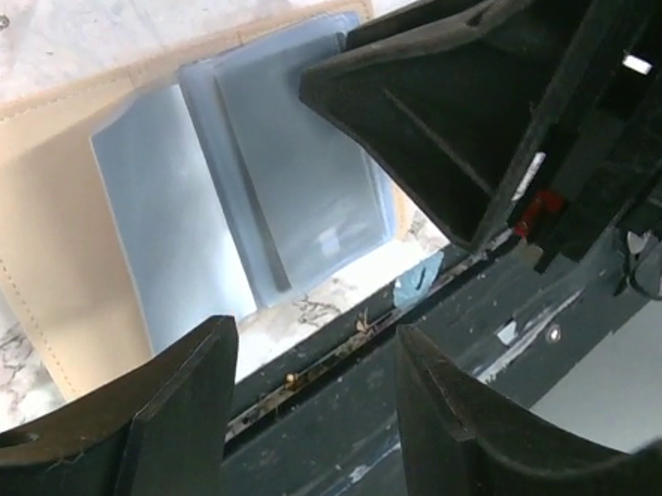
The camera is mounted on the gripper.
### Estimate the camera's range to the spot at (459, 244).
Around 0.171 metres.

### What distance separates the spot at (81, 248) from the camera?
The spot at (81, 248) sits about 0.189 metres away.

### How far away does the spot at (567, 238) sit from the point where this was shot?
Approximately 0.144 metres.

### State how much farther from the camera the spot at (392, 290) is than the spot at (471, 100).
Close to 0.151 metres.

### How far does the camera sit from the spot at (522, 76)?
I'd estimate 0.137 metres.

### Distance of the spot at (398, 250) from the lens?
0.275 metres from the camera.

### What is the direct line distance between the spot at (459, 244) and the spot at (471, 100)?
It comes to 0.041 metres.

